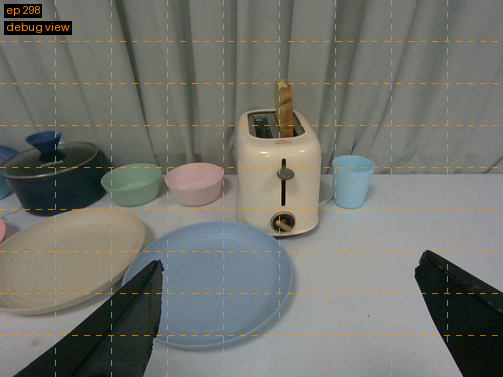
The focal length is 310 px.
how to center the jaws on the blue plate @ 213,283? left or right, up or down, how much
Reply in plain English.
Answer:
6.3 centimetres left and 25.5 centimetres down should do it.
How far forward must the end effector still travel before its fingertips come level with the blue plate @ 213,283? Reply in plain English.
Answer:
It's 23.5 centimetres.
